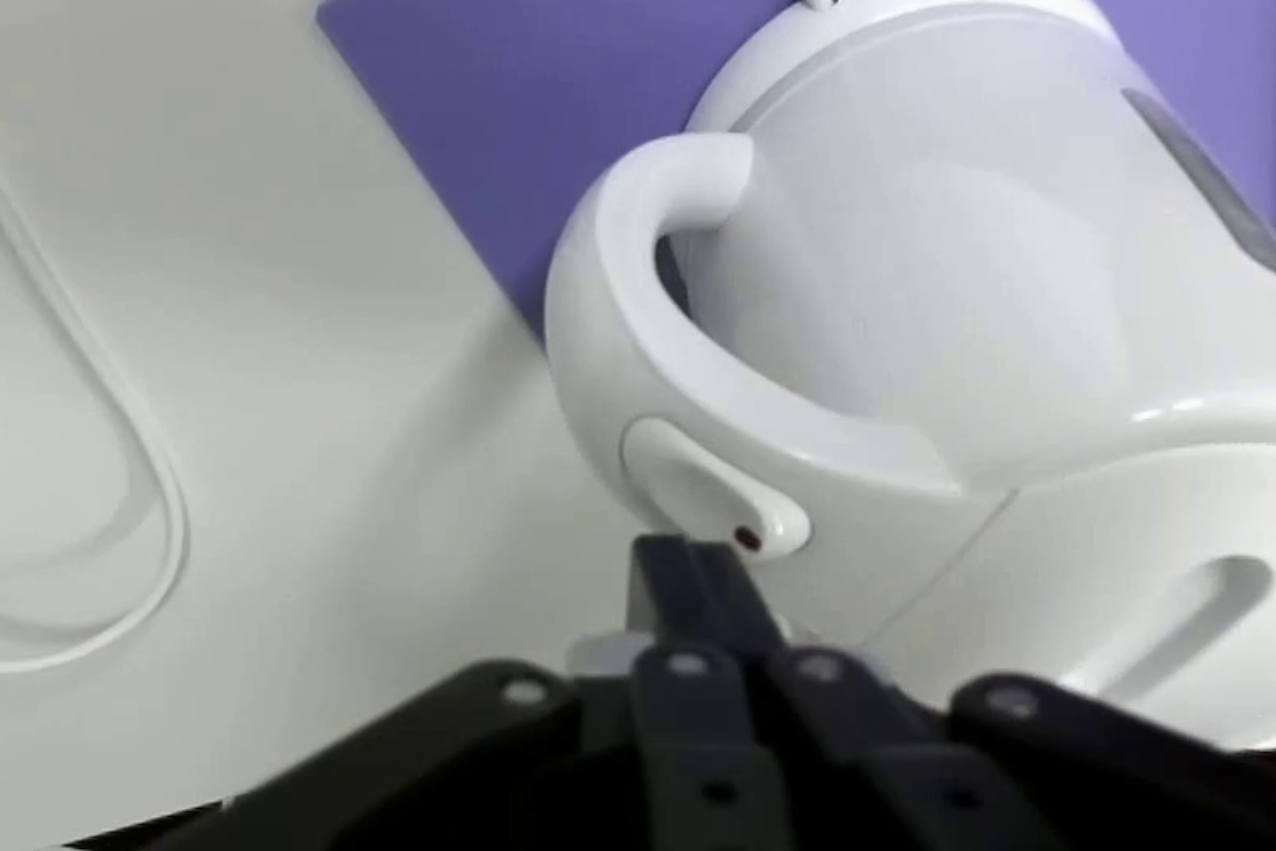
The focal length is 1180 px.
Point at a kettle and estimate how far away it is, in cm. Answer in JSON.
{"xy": [938, 260], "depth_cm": 23.9}
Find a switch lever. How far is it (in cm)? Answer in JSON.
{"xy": [702, 488], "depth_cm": 22.1}
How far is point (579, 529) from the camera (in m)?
0.472
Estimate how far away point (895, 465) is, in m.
0.212
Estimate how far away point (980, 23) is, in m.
0.289
